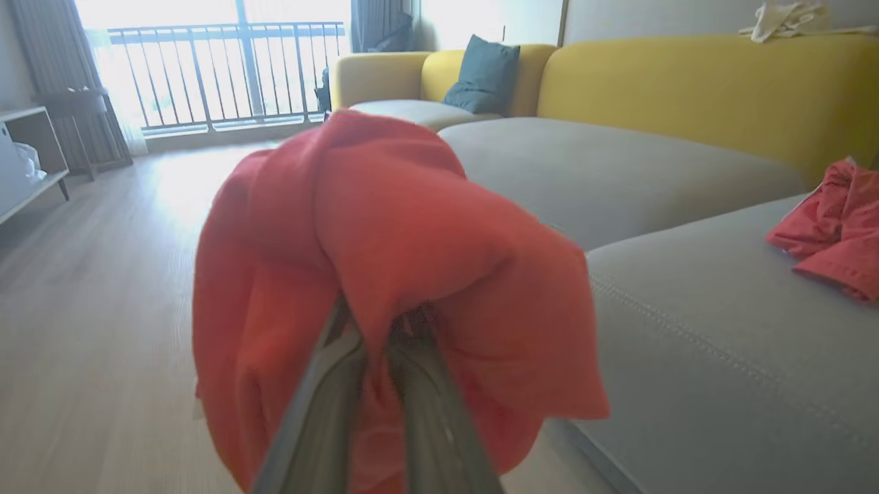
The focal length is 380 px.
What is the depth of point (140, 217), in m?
1.780
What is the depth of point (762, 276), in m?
0.447
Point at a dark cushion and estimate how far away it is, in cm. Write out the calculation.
Position in the image: (481, 92)
Edges: (472, 113), (496, 44)
Span in the image = √((496 − 472)² + (113 − 44)²) = 73 px
Physical span ≈ 34.7 cm
Distance = focal length × physical span ÷ span in the image = 380 × 34.7 ÷ 73 = 180.6 cm
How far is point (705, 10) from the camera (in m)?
1.251
